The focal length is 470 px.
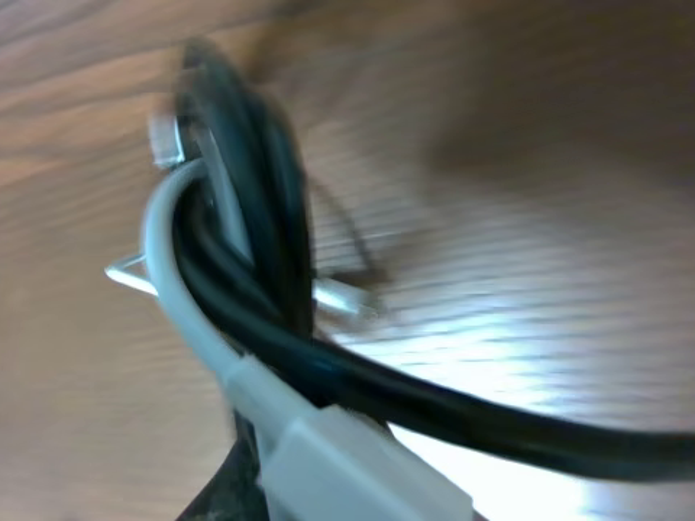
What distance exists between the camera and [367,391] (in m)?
0.080

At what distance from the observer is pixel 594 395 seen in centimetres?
15.0

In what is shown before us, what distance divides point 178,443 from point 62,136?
14.3 centimetres

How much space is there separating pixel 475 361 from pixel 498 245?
3.9cm

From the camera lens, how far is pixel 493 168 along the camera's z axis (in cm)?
14.4

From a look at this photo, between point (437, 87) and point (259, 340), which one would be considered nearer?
point (259, 340)

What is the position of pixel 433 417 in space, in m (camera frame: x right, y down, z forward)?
(0.014, 0.026, 0.081)

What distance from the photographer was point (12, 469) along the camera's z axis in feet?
0.807

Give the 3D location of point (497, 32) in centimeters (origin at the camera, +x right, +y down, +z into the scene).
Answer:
(4.2, -6.5, 13.6)

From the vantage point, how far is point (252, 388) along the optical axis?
7.2 centimetres

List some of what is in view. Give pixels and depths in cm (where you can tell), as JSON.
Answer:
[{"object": "thick black cord", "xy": [265, 275]}, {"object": "white plug", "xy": [343, 449], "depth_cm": 6.3}]

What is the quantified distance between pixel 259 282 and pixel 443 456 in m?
0.112

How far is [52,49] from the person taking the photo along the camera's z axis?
7.10 inches

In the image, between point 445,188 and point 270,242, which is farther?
point 445,188

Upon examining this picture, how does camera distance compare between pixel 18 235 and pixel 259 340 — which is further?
pixel 18 235

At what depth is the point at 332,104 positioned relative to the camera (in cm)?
15.4

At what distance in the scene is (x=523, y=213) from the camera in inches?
5.69

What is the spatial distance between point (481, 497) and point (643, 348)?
0.073 metres
